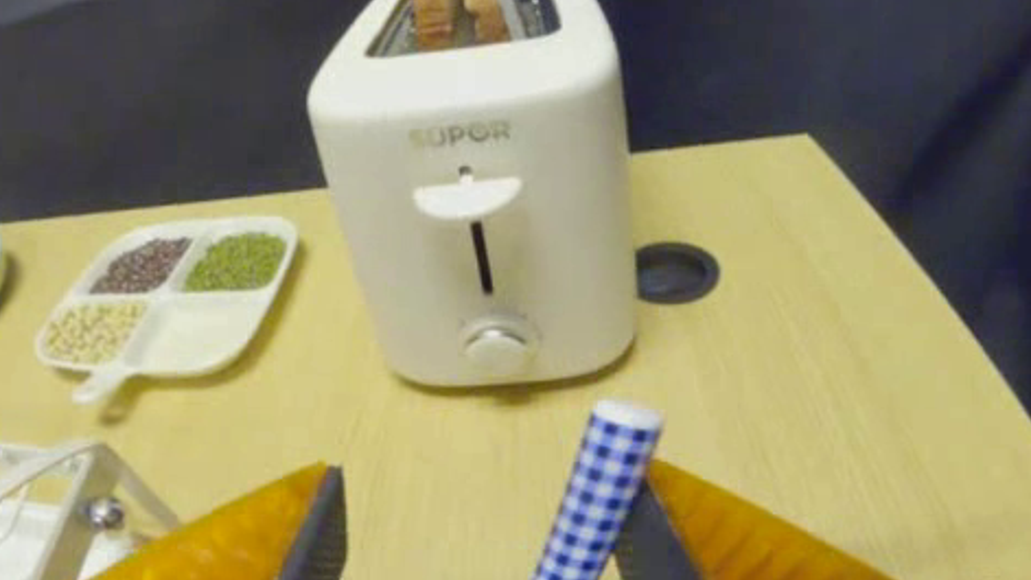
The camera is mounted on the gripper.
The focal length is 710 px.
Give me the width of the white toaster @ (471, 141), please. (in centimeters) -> 10.9 cm
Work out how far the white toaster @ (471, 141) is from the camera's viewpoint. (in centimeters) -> 23.7 cm
